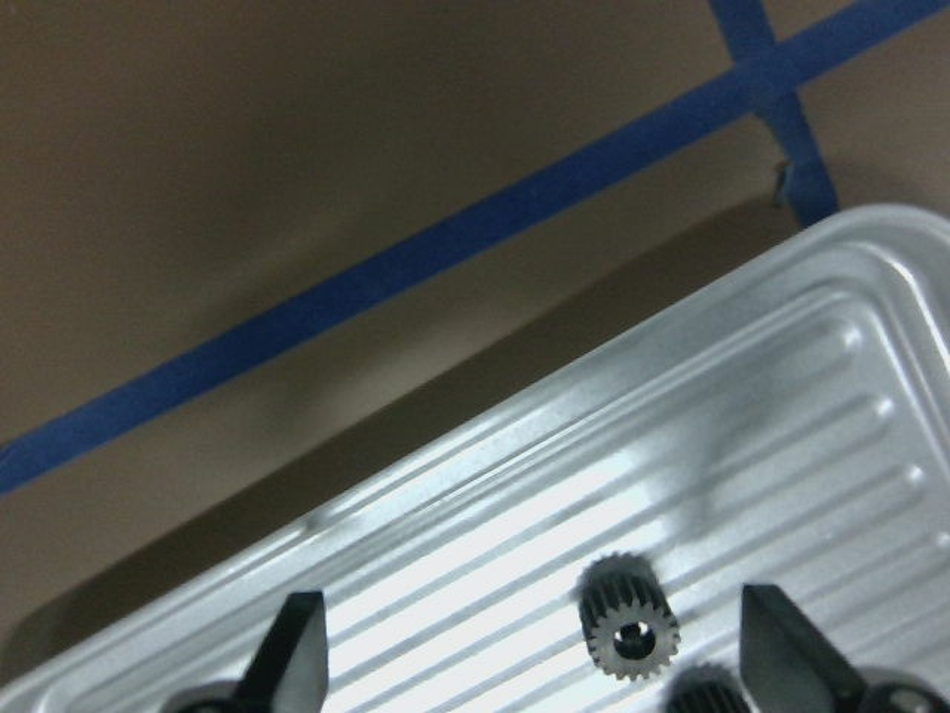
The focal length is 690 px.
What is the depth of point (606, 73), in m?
0.145
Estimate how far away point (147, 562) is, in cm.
16.5
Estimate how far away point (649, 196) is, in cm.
15.1
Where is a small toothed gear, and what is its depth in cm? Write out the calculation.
Location: (628, 623)
Edges: (596, 564), (651, 673)
Apparent span = √((651 − 596)² + (673 − 564)²) = 122 px
Physical span ≈ 2.8 cm
Depth = focal length × physical span ÷ apparent span = 690 × 2.8 ÷ 122 = 15.8 cm
